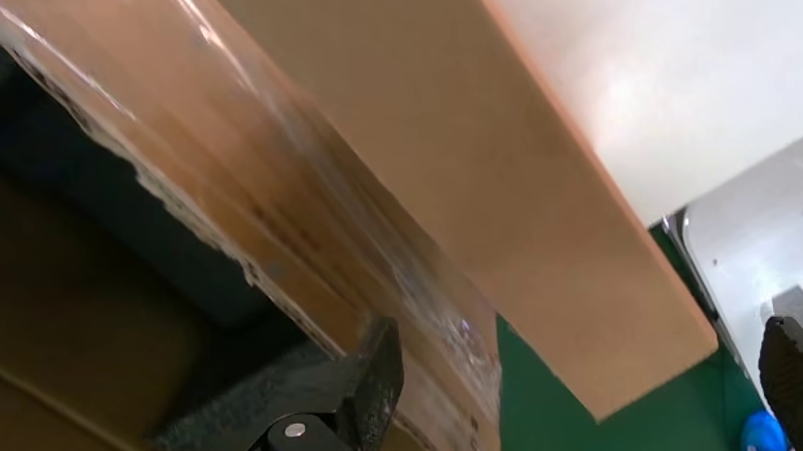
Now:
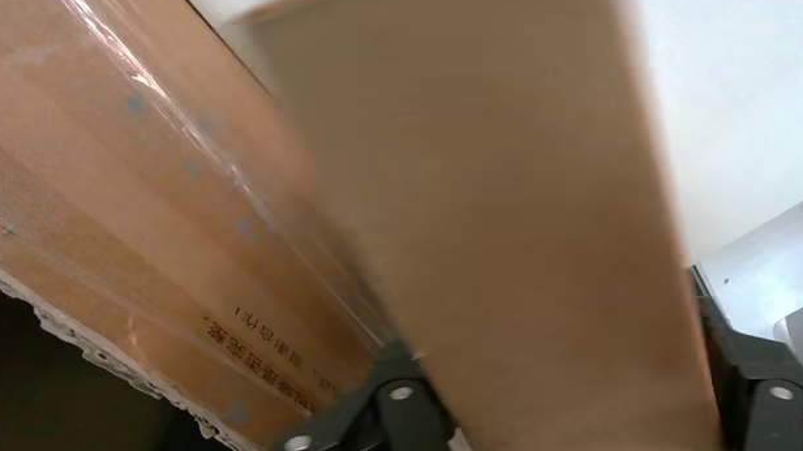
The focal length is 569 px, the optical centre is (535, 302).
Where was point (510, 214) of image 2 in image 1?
[465, 72]
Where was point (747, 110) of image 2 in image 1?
[706, 76]
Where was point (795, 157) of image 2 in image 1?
[752, 120]
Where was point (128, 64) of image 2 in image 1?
[193, 15]
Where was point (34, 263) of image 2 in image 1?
[136, 133]
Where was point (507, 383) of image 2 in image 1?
[468, 205]
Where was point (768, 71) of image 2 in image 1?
[723, 41]
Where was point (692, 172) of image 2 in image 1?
[660, 132]
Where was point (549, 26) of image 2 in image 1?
out of view
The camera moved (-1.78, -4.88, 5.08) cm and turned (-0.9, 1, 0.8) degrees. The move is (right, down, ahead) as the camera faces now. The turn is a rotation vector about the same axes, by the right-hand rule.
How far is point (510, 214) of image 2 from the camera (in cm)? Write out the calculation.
Match in image 1: (465, 72)
Lens distortion: small
With the camera's turn undone = (465, 72) rotated by (0.9, -1, -0.8) degrees = (451, 62)
Shift in y = 62 - 214 = -152 px
Pixels from centre = 62 - 302 = -240 px
Depth = (focal length × move down - pixels from centre × move ahead) / shift = (569 × (-4.88) - (-240) × 5.08) / (-152) = (-2776.72 - (-1219.2)) / (-152) = -1557.52 / (-152) = 10.2 cm
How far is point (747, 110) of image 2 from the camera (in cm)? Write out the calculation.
Match in image 1: (706, 76)
Lens distortion: small
With the camera's turn undone = (706, 76) rotated by (0.9, -1, -0.8) degrees = (693, 64)
Shift in x = 693 - 747 = -54 px
Pixels from centre = 693 - 535 = 158 px
Depth = (focal length × move right - pixels from centre × move ahead) / shift = (569 × (-1.78) - 158 × 5.08) / (-54) = (-1012.82 - 802.64) / (-54) = -1815.46 / (-54) = 33.6 cm
